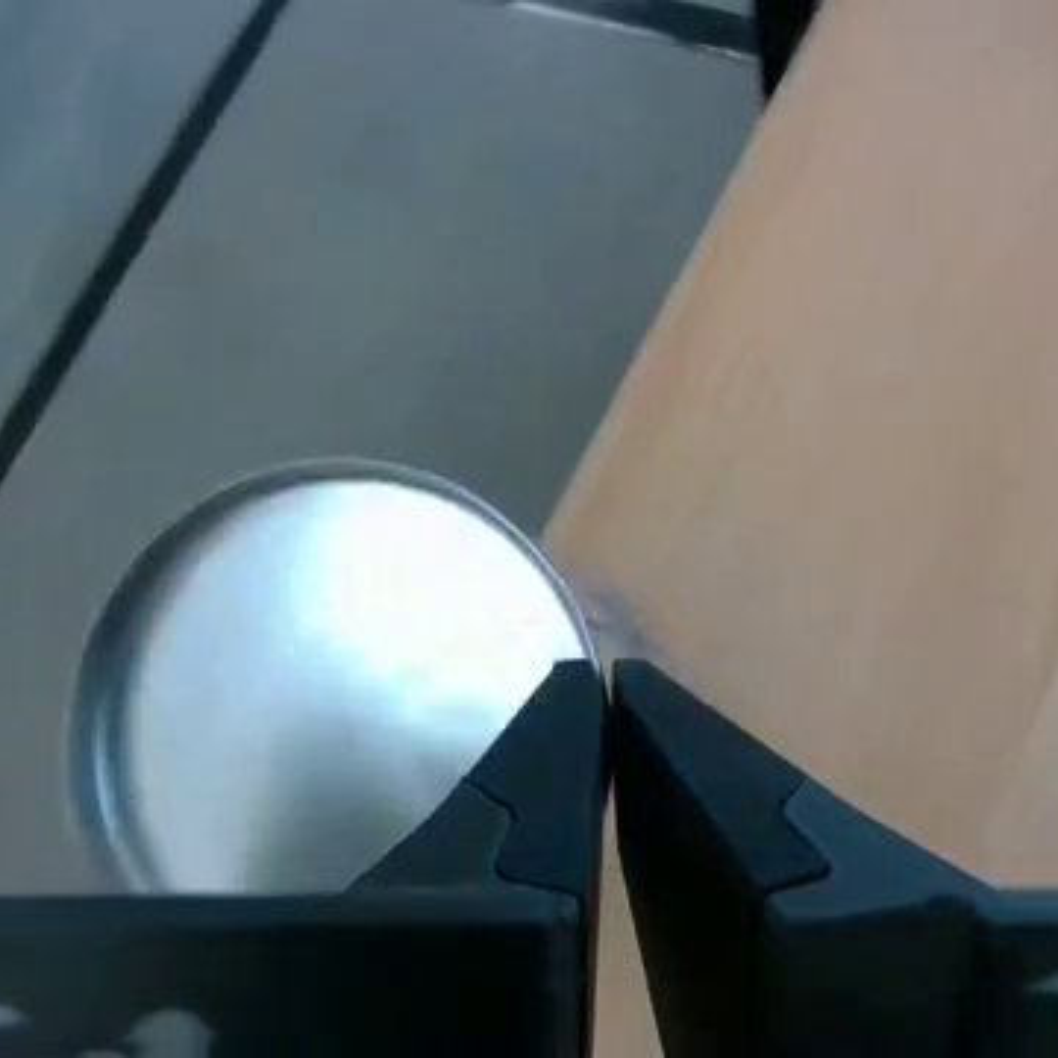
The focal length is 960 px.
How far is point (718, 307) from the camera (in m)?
0.230
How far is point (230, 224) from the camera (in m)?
1.361
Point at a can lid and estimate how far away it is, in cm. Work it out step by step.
Pixel: (339, 627)
Endpoints: (109, 855), (477, 500)
Size in pixels = √((477 − 109)² + (855 − 500)²) = 511 px
Physical size ≈ 6.4 cm
Depth = focal length × physical size / size in pixels = 960 × 6.4 / 511 = 12.0 cm
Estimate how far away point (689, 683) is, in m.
0.206
